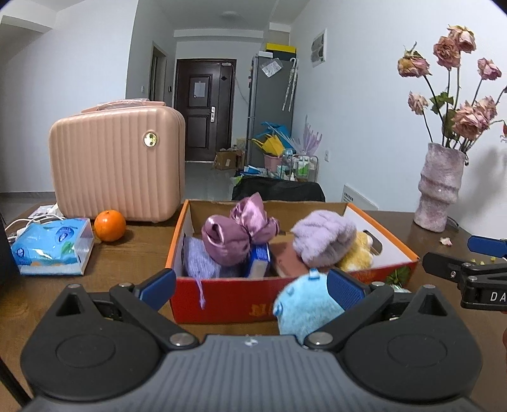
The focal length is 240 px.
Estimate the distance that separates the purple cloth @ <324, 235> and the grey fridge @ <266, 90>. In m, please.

About 2.871 metres.

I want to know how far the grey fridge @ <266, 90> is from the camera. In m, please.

About 2.697 metres.

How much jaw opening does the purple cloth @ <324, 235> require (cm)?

About 7.7 centimetres.

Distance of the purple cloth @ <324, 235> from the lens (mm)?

About 282 millimetres.

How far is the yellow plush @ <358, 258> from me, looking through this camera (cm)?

About 31.0 centimetres.

